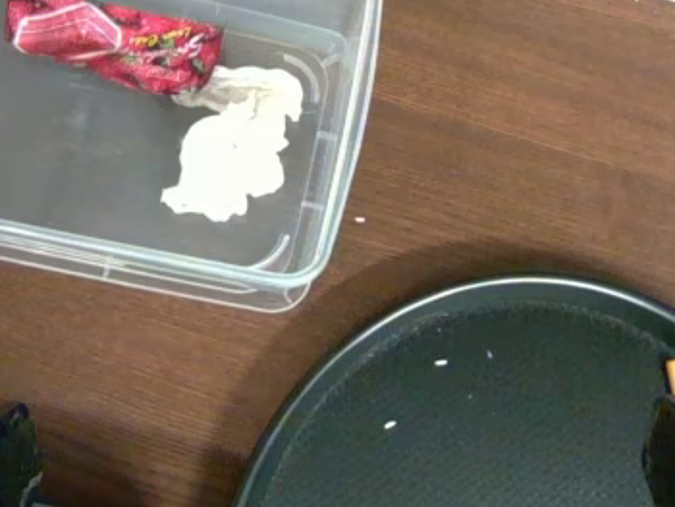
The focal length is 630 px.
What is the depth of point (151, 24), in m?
0.386
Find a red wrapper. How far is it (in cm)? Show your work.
Pixel: (155, 53)
Edges: (5, 12), (212, 67)
Apparent size = √((212 - 5)² + (67 - 12)²) = 214 px
True size ≈ 13.3 cm
Depth = focal length · true size / apparent size = 630 · 13.3 / 214 = 39.2 cm
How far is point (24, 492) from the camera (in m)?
0.092
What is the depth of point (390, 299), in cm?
38.2
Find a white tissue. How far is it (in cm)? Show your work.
Pixel: (236, 141)
Edges: (223, 220), (241, 68)
Apparent size = √((241 - 223)² + (220 - 68)²) = 153 px
True size ≈ 9.2 cm
Depth = focal length · true size / apparent size = 630 · 9.2 / 153 = 37.9 cm
